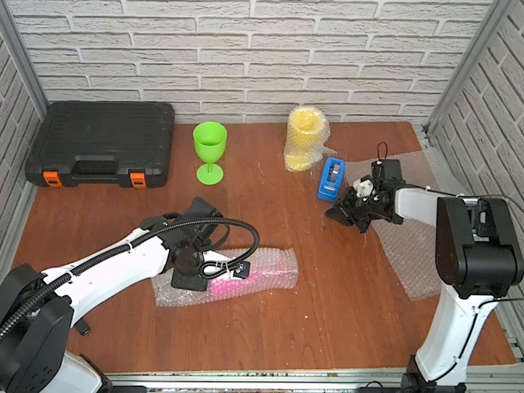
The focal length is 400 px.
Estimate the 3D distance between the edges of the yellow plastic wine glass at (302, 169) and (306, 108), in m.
0.174
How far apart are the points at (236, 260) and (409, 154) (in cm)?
69.3
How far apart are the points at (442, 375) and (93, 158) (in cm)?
88.0
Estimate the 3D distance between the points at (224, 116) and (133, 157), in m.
0.337
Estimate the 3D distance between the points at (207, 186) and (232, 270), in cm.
38.0
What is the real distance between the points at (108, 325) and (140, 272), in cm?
37.4
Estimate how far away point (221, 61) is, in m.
1.101
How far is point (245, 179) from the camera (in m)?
1.106
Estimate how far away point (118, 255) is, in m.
0.539
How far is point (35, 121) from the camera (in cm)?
118.3
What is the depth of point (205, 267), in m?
0.745
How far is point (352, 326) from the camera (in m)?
0.858
